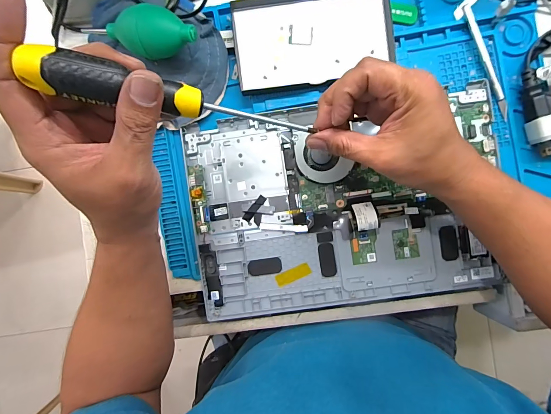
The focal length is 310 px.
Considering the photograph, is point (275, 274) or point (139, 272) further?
point (275, 274)

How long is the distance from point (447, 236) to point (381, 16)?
0.264m

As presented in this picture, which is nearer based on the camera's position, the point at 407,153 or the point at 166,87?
the point at 166,87

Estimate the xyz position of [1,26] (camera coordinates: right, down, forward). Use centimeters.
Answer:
(-14.8, -9.7, 17.5)

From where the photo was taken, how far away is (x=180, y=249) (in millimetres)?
381

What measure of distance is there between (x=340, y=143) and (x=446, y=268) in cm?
21.3

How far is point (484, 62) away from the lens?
1.182 feet

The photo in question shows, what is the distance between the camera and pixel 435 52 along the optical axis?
0.370 meters

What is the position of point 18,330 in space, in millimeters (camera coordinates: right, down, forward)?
(-1060, 512, 1283)

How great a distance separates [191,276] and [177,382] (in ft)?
3.202

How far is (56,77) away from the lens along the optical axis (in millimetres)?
184

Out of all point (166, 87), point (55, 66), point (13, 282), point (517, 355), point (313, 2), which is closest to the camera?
point (55, 66)

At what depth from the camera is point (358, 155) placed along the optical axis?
0.857 feet

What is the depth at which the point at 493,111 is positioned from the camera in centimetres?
35.8

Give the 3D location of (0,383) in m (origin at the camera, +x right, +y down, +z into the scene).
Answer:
(-1.149, 0.740, 1.289)

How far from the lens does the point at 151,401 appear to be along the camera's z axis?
357 mm

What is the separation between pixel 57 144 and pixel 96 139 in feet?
0.117

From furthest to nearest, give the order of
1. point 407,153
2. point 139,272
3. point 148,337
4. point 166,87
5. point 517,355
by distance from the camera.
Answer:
point 517,355 > point 148,337 > point 139,272 > point 407,153 > point 166,87

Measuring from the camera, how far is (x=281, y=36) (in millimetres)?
369

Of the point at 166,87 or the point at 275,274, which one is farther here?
the point at 275,274

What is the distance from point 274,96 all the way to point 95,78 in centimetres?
21.7

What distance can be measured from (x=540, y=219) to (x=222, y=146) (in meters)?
0.321

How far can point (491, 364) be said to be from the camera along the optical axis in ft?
3.454
